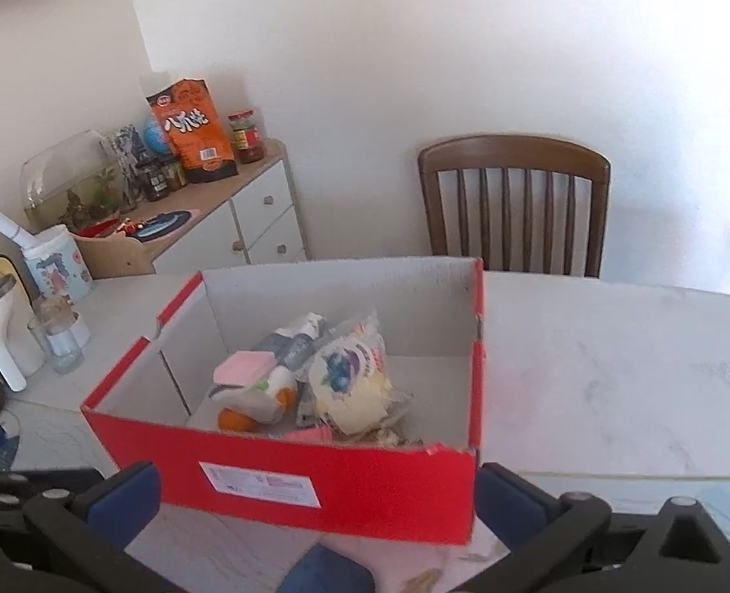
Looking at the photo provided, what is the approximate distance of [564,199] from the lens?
1.028m

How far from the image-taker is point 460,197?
1.118 m

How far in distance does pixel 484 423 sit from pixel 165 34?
1.250 m

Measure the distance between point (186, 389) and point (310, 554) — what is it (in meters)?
0.205

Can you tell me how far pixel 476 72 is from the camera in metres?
0.994

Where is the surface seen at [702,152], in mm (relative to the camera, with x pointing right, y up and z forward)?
(807, 363, 915)

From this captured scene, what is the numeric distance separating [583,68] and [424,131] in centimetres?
41.0

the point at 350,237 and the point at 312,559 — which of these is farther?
the point at 350,237

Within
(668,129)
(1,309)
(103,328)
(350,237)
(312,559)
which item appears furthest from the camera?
(350,237)

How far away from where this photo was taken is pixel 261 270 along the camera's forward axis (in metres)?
0.444

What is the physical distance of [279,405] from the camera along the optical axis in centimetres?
36.7

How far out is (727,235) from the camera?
988 millimetres

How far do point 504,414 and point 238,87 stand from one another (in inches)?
42.75

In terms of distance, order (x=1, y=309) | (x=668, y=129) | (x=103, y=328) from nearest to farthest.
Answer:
(x=1, y=309) < (x=103, y=328) < (x=668, y=129)

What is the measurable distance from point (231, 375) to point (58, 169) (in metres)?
0.733

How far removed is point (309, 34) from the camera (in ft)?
3.400

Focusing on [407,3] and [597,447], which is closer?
[597,447]

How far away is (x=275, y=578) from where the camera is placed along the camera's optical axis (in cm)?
27.9

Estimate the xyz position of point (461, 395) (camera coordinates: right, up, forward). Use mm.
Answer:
(83, -84, 406)

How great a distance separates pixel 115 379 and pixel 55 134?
2.674 feet

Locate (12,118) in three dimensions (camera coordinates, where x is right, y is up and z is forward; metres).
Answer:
(-0.684, 0.383, 0.737)

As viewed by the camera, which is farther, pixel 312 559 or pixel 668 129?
pixel 668 129

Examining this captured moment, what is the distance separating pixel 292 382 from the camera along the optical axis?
1.246 ft
